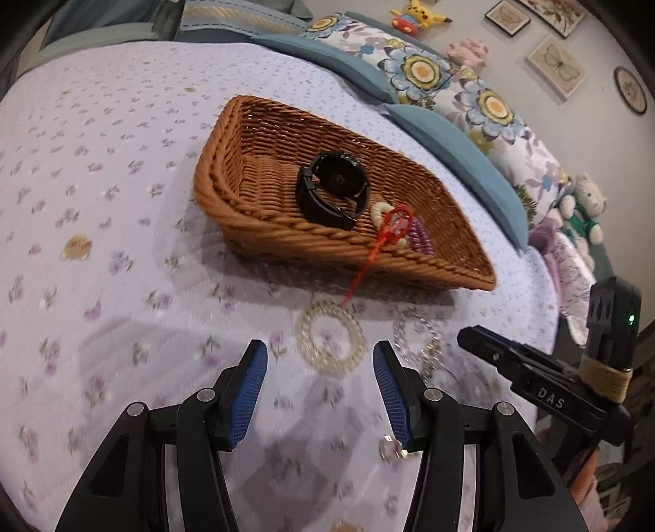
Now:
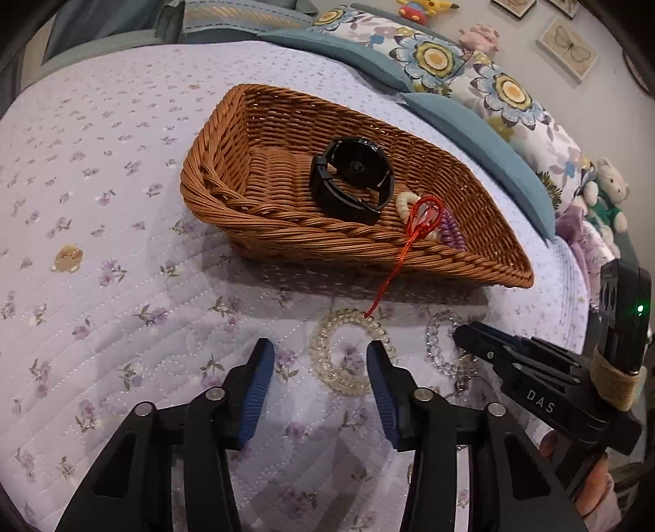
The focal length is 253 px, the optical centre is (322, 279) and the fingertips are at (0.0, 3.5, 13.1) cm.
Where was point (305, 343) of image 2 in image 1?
[291, 327]
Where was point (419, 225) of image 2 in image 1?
[388, 232]
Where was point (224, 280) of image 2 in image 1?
[221, 272]
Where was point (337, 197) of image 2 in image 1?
[319, 205]
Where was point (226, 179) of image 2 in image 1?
[228, 185]
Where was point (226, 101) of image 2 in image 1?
[227, 112]
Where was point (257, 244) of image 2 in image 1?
[253, 243]
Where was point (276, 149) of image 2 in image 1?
[266, 159]
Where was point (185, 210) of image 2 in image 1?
[186, 211]
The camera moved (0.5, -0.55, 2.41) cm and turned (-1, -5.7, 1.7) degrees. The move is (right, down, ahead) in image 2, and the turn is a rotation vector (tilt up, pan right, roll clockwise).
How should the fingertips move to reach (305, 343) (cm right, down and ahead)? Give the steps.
In image 1: (291, 327)
Lens distortion: small
Without the rotation = (291, 327) rotated by (1, 5.7, -1.7) degrees = (318, 323)
Parallax in y = 323 − 343 = -20 px
Pixels from centre = 323 − 279 = 44 px
Depth = (focal length × move down − pixels from centre × move ahead) ÷ parallax = (253 × (-0.55) − 44 × 2.41) ÷ (-20) = (-139.15 − 106.04) ÷ (-20) = -245.19 ÷ (-20) = 12.3 cm
Right of the camera = (x − centre x) × depth ÷ focal length = (305 − 322) × 12.3 ÷ 253 = -0.8 cm
Down from the camera = (y − centre y) × depth ÷ focal length = (343 − 279) × 12.3 ÷ 253 = 3.1 cm
From the fingertips = (right, down, depth) − fingertips = (-0.8, 3.1, 12.3) − (0.0, 3.5, 13.1) = (-0.8, -0.4, -0.8) cm
Between the fingers? yes
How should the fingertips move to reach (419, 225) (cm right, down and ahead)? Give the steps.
In image 1: (388, 232)
Lens distortion: small
Without the rotation = (388, 232) rotated by (1, 5.7, -1.7) degrees = (414, 223)
Parallax in x = 414 − 419 = -5 px, too small to triangulate
Depth by eye ≈ 18.0 cm
Right of the camera ≈ 7.4 cm
Down from the camera ≈ -4.1 cm
From the fingertips = (right, down, depth) − fingertips = (7.4, -4.1, 18.0) − (0.0, 3.5, 13.1) = (7.4, -7.6, 4.9) cm
Between the fingers? no
